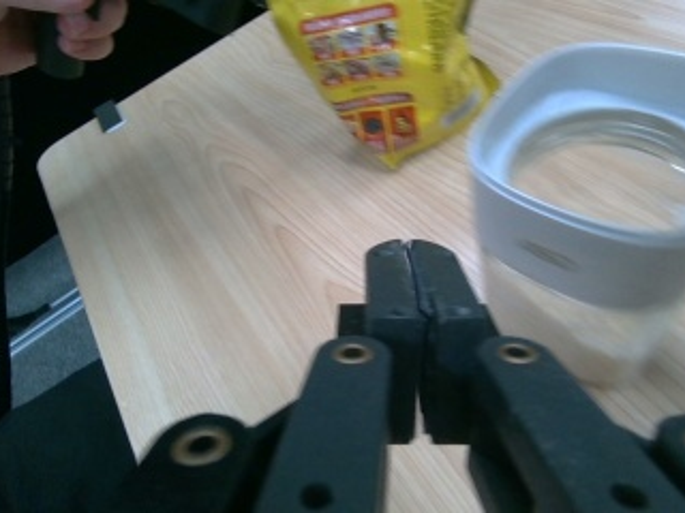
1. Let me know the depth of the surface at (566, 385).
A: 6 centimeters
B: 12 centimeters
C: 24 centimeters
A: 6 centimeters
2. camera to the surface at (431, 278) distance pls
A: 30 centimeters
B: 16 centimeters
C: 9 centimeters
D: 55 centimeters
C: 9 centimeters
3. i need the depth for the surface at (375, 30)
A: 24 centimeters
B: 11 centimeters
A: 24 centimeters
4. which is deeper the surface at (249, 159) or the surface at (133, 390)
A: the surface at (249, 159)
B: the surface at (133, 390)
A: the surface at (249, 159)
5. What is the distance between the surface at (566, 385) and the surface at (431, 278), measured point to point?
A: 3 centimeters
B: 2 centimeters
A: 3 centimeters
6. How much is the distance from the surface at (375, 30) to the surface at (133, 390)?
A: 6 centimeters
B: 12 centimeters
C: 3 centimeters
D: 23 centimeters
D: 23 centimeters
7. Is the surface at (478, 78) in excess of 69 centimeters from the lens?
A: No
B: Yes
A: No
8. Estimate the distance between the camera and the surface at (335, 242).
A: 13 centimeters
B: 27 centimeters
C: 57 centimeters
B: 27 centimeters
